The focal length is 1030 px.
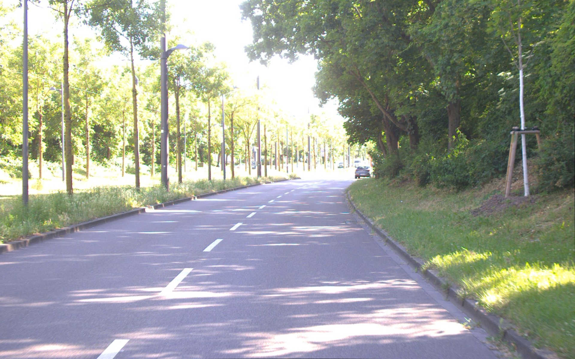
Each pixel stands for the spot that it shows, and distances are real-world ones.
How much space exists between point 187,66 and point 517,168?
93.9 feet

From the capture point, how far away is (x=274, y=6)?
40.3m

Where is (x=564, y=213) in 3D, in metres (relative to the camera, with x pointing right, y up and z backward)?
(4.50, -0.60, -16.53)

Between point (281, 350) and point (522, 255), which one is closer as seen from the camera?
point (281, 350)

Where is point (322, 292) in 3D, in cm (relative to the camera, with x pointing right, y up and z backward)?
(45, -140, -1236)

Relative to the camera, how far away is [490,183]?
76.8 feet

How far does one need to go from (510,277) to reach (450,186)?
50.6ft

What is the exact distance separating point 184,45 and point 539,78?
1044 inches

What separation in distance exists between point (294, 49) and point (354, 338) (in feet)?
97.4

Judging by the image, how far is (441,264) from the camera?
538 inches

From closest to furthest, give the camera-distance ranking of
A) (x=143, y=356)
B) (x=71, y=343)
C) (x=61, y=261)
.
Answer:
(x=143, y=356) → (x=71, y=343) → (x=61, y=261)

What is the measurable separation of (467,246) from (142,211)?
16.2 meters

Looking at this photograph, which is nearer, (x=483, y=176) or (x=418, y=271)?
(x=418, y=271)

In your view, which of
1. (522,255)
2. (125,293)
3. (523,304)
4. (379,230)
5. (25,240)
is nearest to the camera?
(523,304)

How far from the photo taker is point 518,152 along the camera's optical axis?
23170mm

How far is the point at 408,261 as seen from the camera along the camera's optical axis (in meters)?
16.5

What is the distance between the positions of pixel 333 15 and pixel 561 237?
21747mm

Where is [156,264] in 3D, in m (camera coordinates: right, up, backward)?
(-1.94, -1.33, -15.42)

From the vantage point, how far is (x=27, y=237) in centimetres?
1863

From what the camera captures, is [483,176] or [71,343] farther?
[483,176]

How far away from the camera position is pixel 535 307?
9.15 metres

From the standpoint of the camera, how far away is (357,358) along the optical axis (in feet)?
26.7

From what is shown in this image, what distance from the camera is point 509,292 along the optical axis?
1021 centimetres
